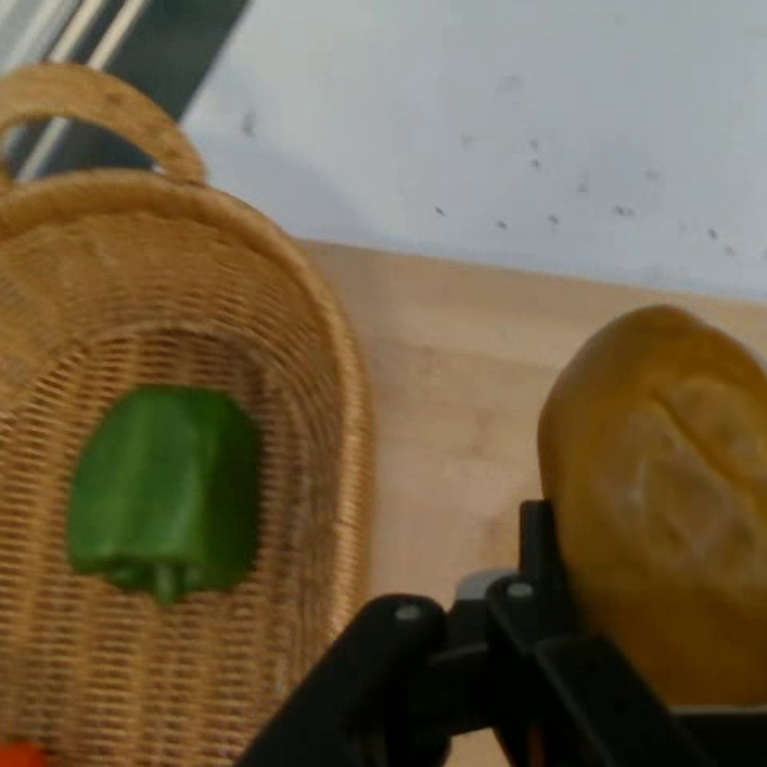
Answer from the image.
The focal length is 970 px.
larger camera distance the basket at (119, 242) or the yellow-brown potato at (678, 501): the basket
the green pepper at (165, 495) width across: 74 mm
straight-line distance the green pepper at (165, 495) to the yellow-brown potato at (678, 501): 276 mm
